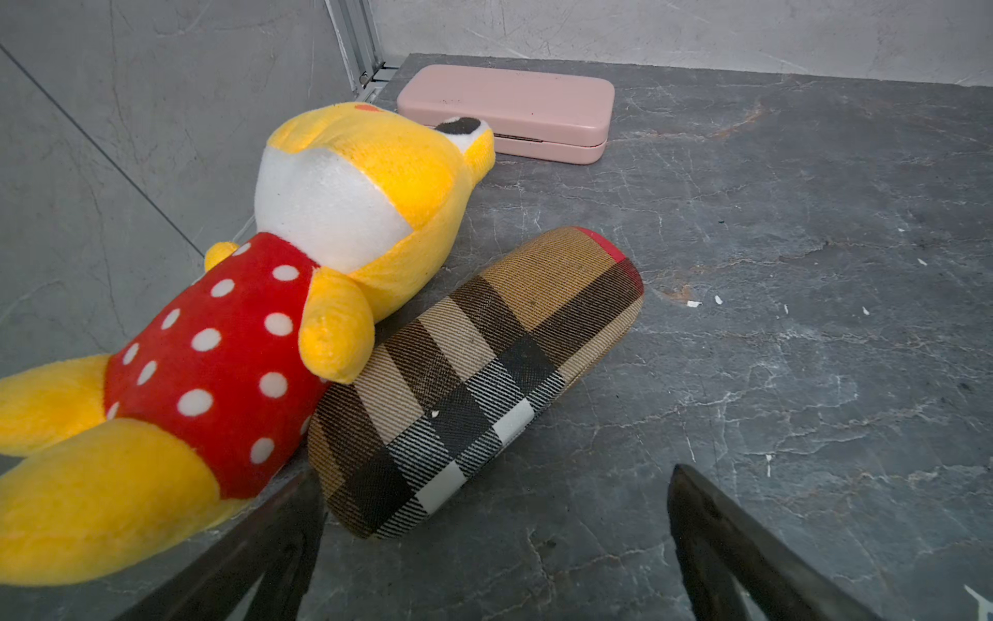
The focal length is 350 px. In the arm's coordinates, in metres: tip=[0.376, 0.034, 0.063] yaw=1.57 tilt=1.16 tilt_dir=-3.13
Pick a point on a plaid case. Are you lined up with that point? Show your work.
Plaid case: pixel (453, 386)
Where the gripper would land, going straight down: (500, 523)
Offset right in the picture ≈ -0.016 m
Offset up in the picture ≈ 0.037 m
Picture right, in the arm's axes = (cos(yaw), sin(yaw)) = (cos(1.57), sin(1.57)) = (0.001, 1.000)
Picture up, in the arm's axes = (-sin(yaw), cos(yaw)) = (-1.000, 0.001)
Move = offset right × picture right + offset up × picture up = -0.016 × (0.001, 1.000) + 0.037 × (-1.000, 0.001) = (-0.037, -0.016) m
Target = tip + move = (0.376, 0.034) + (-0.037, -0.016) = (0.339, 0.018) m
Length of the move = √((-0.037)² + (-0.016)²) = 0.040 m
Lined up (within 0.02 m)? 0.040 ≥ 0.02, so no
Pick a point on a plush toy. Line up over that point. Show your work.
Plush toy: pixel (156, 432)
Where the gripper would land, going straight down: (500, 523)
Offset right in the picture ≈ -0.093 m
Offset up in the picture ≈ 0.013 m
Picture right, in the arm's axes = (cos(yaw), sin(yaw)) = (cos(1.57), sin(1.57)) = (0.001, 1.000)
Picture up, in the arm's axes = (-sin(yaw), cos(yaw)) = (-1.000, 0.001)
Move = offset right × picture right + offset up × picture up = -0.093 × (0.001, 1.000) + 0.013 × (-1.000, 0.001) = (-0.013, -0.093) m
Target = tip + move = (0.376, 0.034) + (-0.013, -0.093) = (0.363, -0.059) m
Length of the move = √((-0.013)² + (-0.093)²) = 0.094 m
Lined up before moving (within 0.02 m)? 0.094 ≥ 0.02, so no
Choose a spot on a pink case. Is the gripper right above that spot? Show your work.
Pink case: pixel (546, 113)
Where the gripper would land, going straight down: (500, 523)
Offset right in the picture ≈ 0.036 m
Offset up in the picture ≈ 0.224 m
Picture right, in the arm's axes = (cos(yaw), sin(yaw)) = (cos(1.57), sin(1.57)) = (0.001, 1.000)
Picture up, in the arm's axes = (-sin(yaw), cos(yaw)) = (-1.000, 0.001)
Move = offset right × picture right + offset up × picture up = 0.036 × (0.001, 1.000) + 0.224 × (-1.000, 0.001) = (-0.224, 0.036) m
Target = tip + move = (0.376, 0.034) + (-0.224, 0.036) = (0.152, 0.070) m
Length of the move = √((-0.224)² + 0.036²) = 0.227 m
Lined up (within 0.02 m)? 0.227 ≥ 0.02, so no
